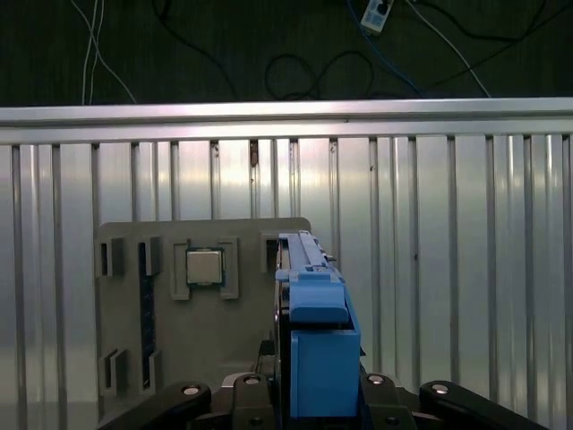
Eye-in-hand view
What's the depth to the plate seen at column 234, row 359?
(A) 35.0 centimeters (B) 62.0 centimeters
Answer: A
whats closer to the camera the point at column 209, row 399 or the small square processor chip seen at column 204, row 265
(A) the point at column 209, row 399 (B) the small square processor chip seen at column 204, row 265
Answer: A
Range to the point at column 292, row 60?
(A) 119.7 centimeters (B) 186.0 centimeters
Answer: A
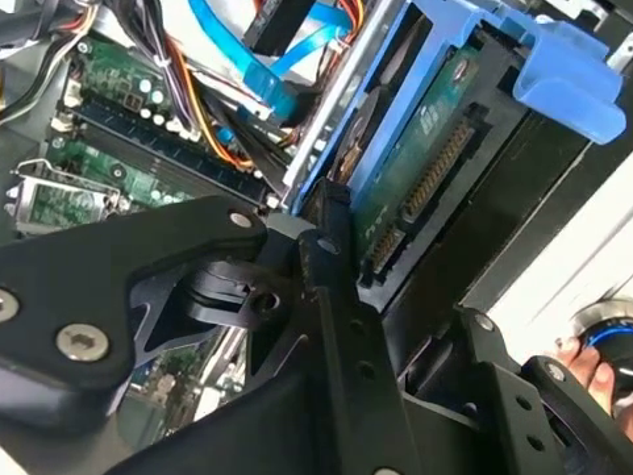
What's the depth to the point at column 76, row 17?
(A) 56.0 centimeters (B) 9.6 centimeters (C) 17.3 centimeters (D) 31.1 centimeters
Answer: D
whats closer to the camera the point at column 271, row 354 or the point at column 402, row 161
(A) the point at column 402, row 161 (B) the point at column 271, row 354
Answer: B
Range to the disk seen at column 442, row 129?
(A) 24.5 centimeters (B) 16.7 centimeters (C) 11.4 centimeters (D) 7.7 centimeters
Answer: C
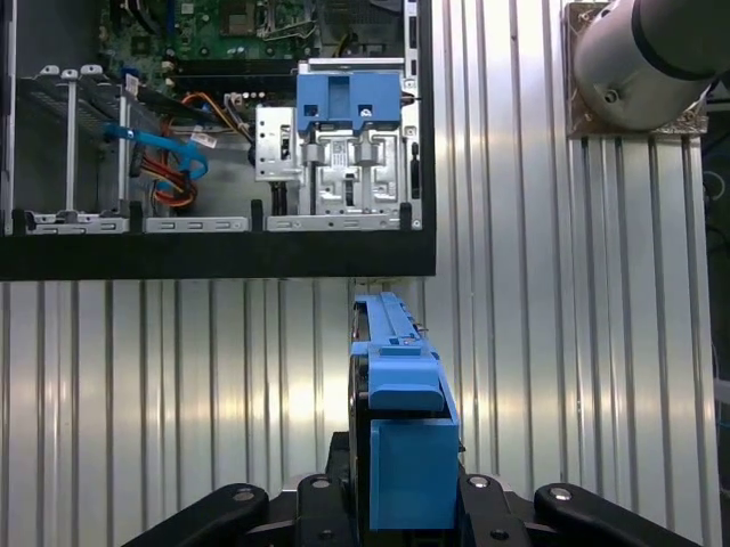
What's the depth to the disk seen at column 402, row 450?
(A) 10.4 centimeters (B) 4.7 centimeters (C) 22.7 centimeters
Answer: A
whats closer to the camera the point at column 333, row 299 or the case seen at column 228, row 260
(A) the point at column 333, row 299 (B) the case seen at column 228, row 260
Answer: B
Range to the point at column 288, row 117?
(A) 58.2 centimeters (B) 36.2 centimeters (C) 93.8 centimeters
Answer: B
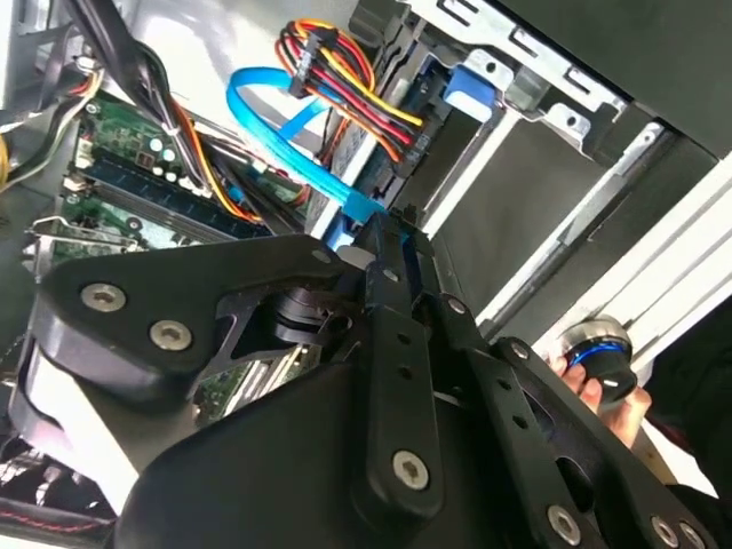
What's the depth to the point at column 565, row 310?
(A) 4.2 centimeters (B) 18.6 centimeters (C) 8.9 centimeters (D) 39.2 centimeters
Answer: B
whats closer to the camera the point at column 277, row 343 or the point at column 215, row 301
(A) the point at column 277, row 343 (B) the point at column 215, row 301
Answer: B
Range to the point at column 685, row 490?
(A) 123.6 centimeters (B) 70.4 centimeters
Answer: B
